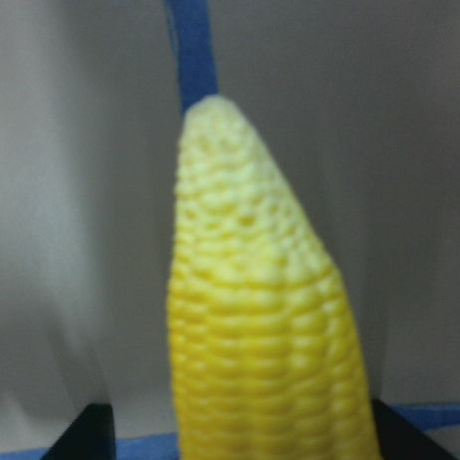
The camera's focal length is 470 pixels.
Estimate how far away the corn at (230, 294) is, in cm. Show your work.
True size: about 4.5 cm
Edge pixels: (167, 303), (342, 280)
Size in pixels = sqrt((342 - 167)^2 + (303 - 280)^2) = 177 px
Distance = focal length * true size / size in pixels = 470 * 4.5 / 177 = 11.9 cm
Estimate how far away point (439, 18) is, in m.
0.116
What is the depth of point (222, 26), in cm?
11.7
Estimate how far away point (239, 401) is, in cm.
11.1
